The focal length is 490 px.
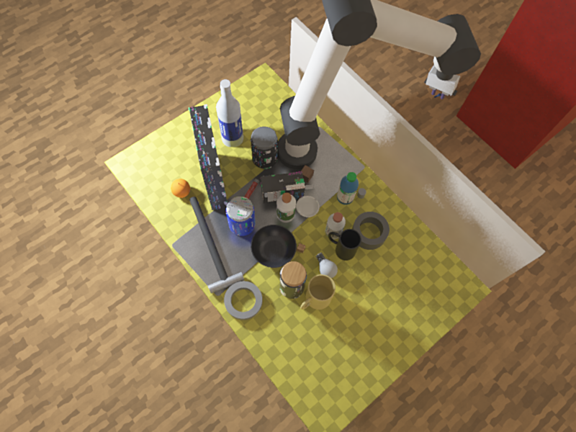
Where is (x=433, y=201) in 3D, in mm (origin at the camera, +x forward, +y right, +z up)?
(1763, 527, 51)

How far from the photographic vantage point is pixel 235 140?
1.683 meters

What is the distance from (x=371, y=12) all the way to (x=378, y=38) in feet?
0.398

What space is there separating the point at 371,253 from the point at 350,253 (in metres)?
0.109

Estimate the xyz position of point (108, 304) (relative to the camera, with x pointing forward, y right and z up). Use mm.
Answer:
(2235, -823, -404)

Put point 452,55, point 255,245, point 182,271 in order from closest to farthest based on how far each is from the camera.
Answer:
point 452,55, point 255,245, point 182,271

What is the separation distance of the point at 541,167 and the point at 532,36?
31.94 inches

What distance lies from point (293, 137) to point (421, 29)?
1.595 ft

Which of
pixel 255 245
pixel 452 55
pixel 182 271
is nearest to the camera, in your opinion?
pixel 452 55

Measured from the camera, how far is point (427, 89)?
277.1cm

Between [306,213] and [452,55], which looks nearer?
[452,55]

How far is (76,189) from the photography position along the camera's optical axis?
246.1cm

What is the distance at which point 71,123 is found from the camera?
2613 millimetres

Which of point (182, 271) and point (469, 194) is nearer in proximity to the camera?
point (469, 194)

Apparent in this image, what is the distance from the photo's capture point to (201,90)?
2724mm

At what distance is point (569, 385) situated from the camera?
2.152 metres

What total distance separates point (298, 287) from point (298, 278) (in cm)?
3.1

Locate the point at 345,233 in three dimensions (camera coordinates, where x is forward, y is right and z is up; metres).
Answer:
(1.518, 0.178, -0.055)

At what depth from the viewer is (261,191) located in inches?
65.09

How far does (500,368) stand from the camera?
85.55 inches

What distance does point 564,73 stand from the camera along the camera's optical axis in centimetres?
201.9

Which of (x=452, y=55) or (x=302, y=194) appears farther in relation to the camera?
(x=302, y=194)

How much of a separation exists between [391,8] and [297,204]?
26.58 inches
